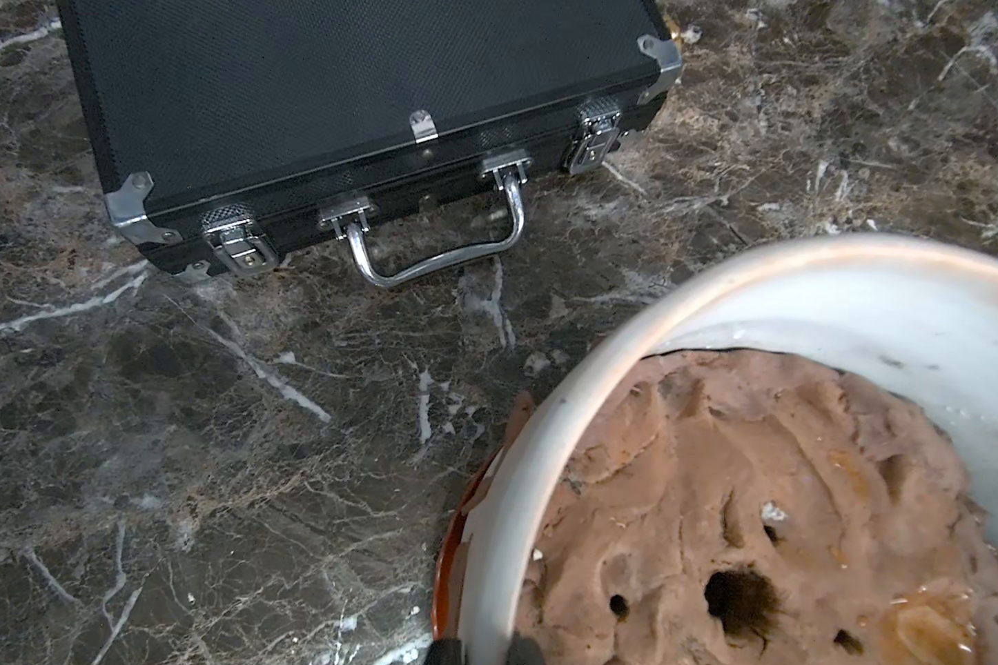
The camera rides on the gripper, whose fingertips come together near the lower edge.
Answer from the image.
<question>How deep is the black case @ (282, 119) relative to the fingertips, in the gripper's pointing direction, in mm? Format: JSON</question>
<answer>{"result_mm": 193}</answer>
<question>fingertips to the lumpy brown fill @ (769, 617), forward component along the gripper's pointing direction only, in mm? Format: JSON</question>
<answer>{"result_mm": 30}</answer>
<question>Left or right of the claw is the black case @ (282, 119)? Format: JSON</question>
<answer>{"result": "left"}</answer>
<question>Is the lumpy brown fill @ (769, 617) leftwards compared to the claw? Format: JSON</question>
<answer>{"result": false}</answer>
